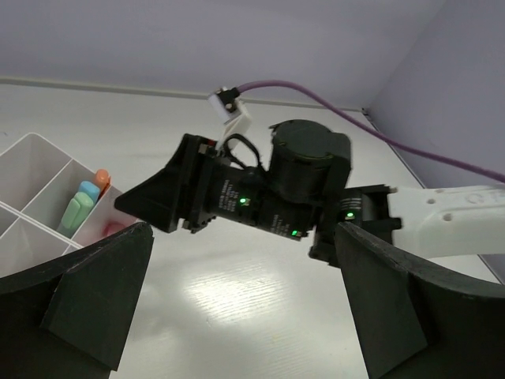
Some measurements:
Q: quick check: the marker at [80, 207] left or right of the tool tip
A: Left.
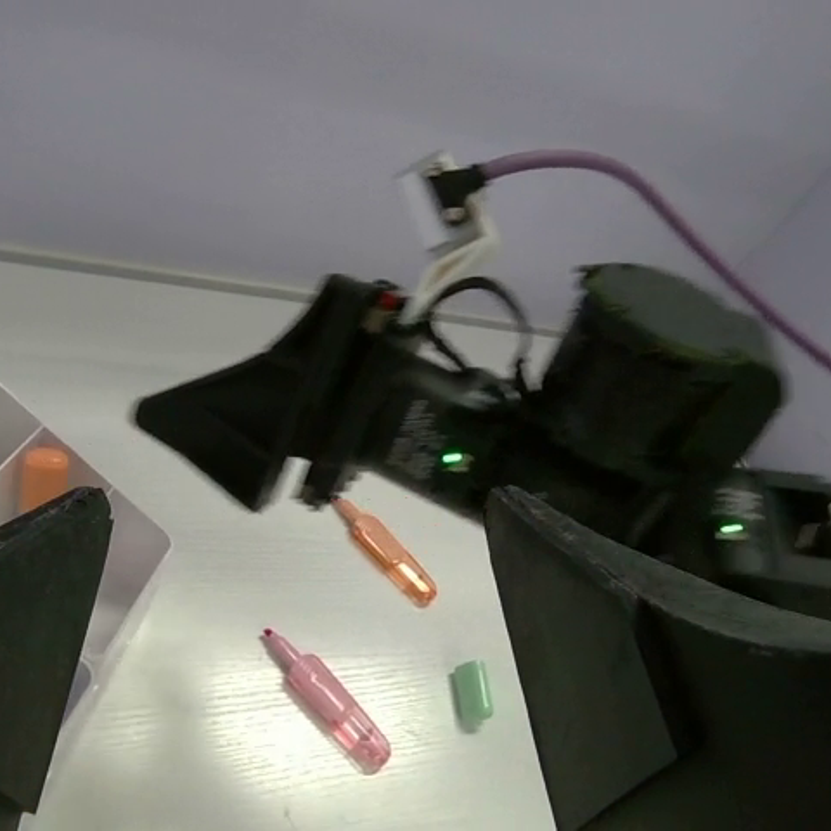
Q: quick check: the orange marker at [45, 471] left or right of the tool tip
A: Left.
